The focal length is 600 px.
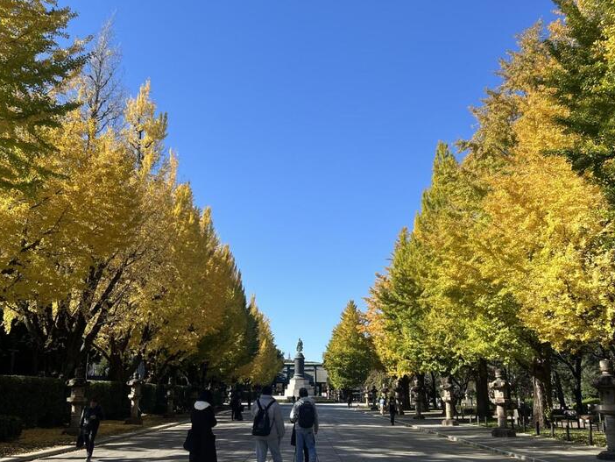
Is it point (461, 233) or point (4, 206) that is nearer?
point (4, 206)

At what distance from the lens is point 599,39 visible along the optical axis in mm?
13484

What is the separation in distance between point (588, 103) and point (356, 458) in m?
10.3

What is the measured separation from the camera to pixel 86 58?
12852 mm

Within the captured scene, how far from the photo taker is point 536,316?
692 inches

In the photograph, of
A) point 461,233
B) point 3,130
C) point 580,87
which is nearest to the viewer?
point 3,130

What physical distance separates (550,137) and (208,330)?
2391 cm

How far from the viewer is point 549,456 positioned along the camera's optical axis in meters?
16.2

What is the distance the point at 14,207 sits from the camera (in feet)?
51.1

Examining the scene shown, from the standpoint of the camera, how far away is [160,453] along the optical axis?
54.5 ft

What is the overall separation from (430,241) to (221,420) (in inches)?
761

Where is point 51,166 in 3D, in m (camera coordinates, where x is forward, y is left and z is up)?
(16.38, 7.00, 1.78)

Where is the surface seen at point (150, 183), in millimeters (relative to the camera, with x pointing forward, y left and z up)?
(26799, 7028, 2121)

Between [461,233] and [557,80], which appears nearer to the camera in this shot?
[557,80]

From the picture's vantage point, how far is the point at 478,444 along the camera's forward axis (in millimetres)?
20768

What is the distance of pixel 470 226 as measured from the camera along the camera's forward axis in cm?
2527

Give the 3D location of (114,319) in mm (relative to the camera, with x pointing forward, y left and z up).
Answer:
(26576, 8533, -3901)

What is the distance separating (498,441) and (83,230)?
15689mm

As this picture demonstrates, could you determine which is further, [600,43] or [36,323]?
[36,323]

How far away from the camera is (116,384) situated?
102 ft

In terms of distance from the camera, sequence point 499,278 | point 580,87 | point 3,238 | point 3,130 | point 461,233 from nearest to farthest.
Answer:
point 3,130
point 580,87
point 3,238
point 499,278
point 461,233

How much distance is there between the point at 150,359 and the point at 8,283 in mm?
24443

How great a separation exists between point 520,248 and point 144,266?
15379mm
